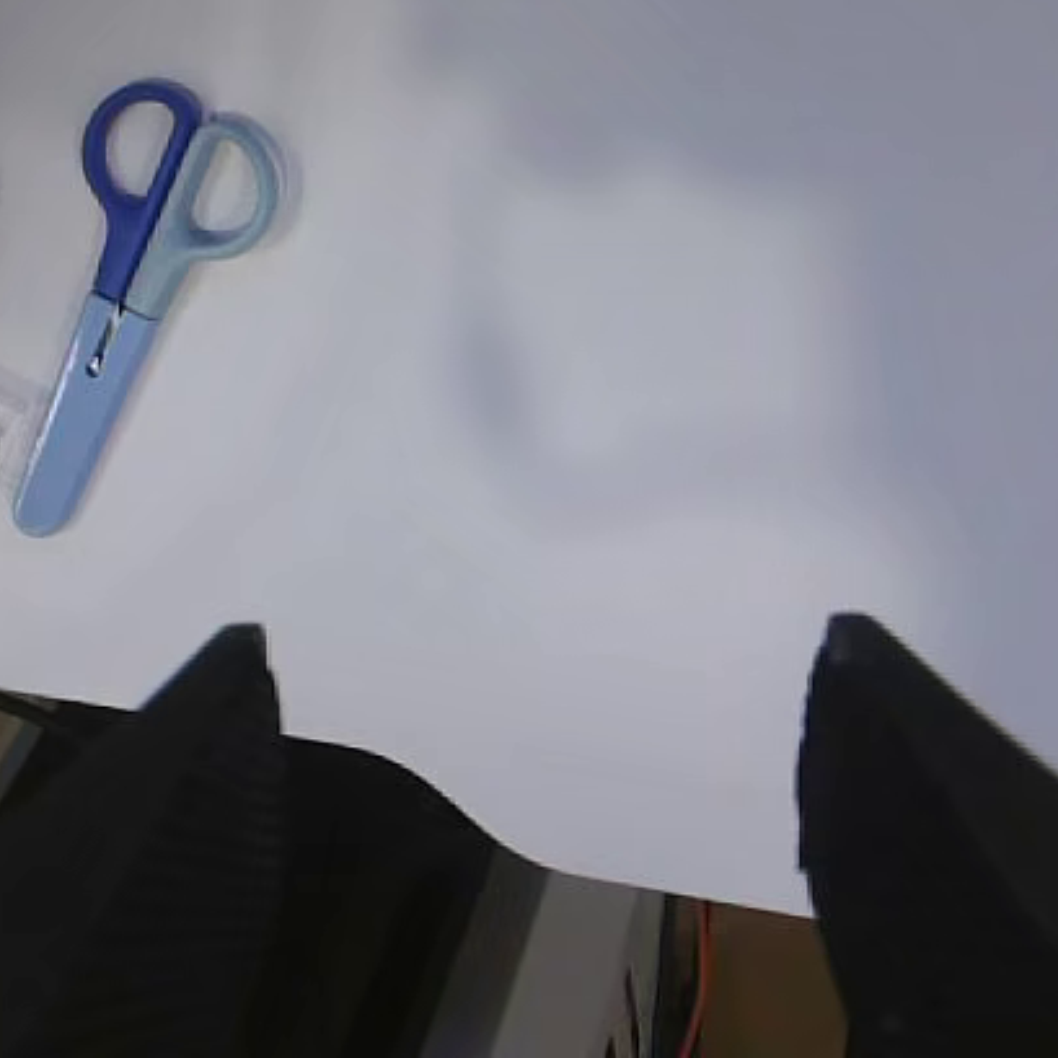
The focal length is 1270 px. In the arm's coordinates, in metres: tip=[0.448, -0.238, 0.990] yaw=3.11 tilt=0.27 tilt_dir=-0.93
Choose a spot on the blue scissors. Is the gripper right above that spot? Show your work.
Blue scissors: at (125, 296)
Going straight down, the gripper lands at: (655, 324)
Error right in the picture ≈ -0.133 m
Error up in the picture ≈ 0.005 m
Picture right, in the arm's axes = (cos(yaw), sin(yaw)) = (cos(3.11), sin(3.11)) = (-1.000, 0.032)
Picture up, in the arm's axes = (-sin(yaw), cos(yaw)) = (-0.032, -1.000)
Move = error right × picture right + error up × picture up = -0.133 × (-1.000, 0.032) + 0.005 × (-0.032, -1.000) = (0.133, -0.009) m
New position = tip + move = (0.448, -0.238) + (0.133, -0.009) = (0.581, -0.247) m
Distance to move = √(0.133² + (-0.009)²) = 0.133 m
Lined up (within 0.02 m)? 0.133 ≥ 0.02, so no
